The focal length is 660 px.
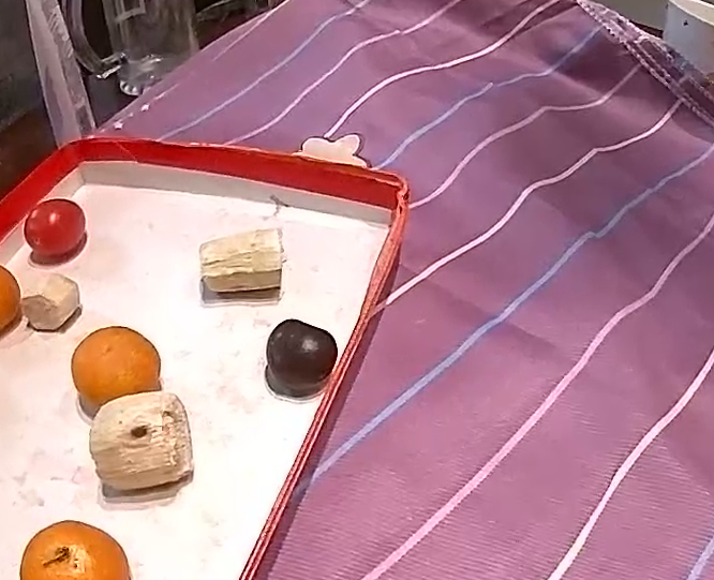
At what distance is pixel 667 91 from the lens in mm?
473

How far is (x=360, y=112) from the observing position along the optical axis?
0.416 meters

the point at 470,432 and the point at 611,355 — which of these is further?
the point at 611,355

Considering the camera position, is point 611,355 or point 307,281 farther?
point 307,281

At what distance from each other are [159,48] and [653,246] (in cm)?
43.4

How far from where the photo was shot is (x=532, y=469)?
23.4 cm

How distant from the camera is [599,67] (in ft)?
1.576

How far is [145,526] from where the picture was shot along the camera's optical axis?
0.205m

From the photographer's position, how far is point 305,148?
1.330 ft

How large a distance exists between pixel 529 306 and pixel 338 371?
4.51 inches

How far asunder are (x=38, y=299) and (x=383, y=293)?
154mm

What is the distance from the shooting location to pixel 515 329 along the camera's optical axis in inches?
11.26

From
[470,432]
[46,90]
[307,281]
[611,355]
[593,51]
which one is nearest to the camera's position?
[470,432]

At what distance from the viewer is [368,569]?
0.199m

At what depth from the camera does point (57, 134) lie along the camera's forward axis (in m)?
0.439

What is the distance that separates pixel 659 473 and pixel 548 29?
377 millimetres

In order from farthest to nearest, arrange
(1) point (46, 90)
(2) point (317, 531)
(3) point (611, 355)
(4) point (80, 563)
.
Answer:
(1) point (46, 90), (3) point (611, 355), (2) point (317, 531), (4) point (80, 563)

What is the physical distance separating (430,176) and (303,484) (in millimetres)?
215

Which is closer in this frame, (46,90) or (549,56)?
(46,90)

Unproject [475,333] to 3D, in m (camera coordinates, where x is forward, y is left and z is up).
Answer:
(0.284, -0.051, -0.017)

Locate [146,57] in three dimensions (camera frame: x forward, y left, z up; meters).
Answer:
(0.556, 0.176, 0.221)

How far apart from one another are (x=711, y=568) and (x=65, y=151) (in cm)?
38.0

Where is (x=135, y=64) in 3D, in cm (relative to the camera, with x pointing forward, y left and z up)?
(55.4, 18.6, 21.4)
